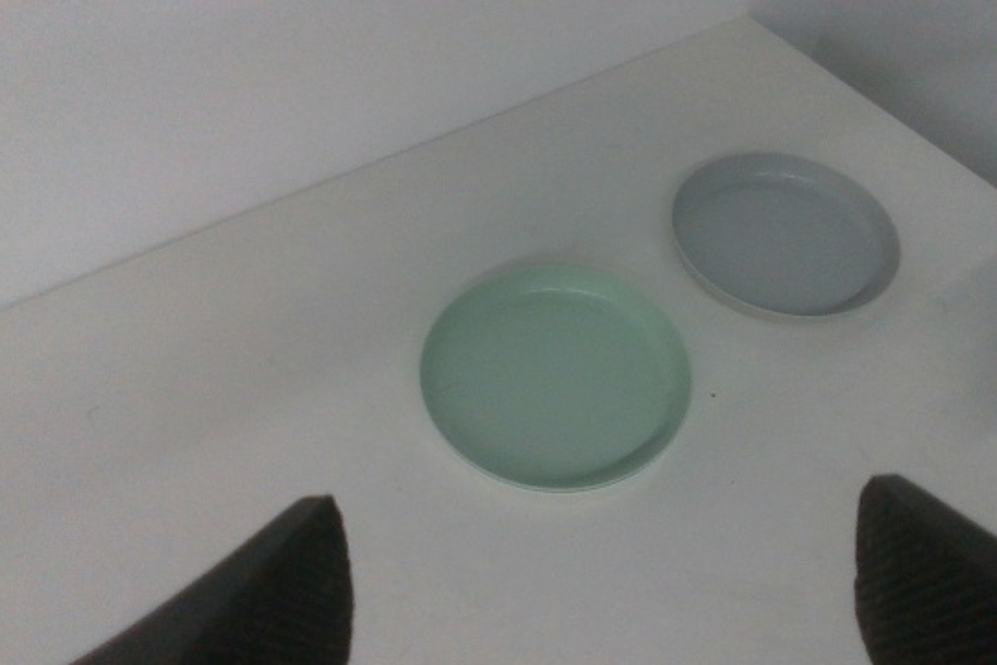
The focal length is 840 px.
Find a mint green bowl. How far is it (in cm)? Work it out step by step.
Pixel: (556, 375)
Endpoints: (420, 377), (689, 377)
Size in the image = 689 - 420 = 269 px
Physical size ~ 19.1 cm
Distance = focal length * physical size / size in the image = 840 * 19.1 / 269 = 59.6 cm
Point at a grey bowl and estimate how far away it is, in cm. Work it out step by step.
Pixel: (785, 233)
Endpoints: (672, 211), (900, 257)
Size in the image = sqrt((900 - 672)**2 + (257 - 211)**2) = 233 px
Physical size ~ 19.0 cm
Distance = focal length * physical size / size in the image = 840 * 19.0 / 233 = 68.5 cm
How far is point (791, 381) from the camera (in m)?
0.609
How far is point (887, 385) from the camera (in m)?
0.611
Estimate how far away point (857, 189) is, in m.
0.741
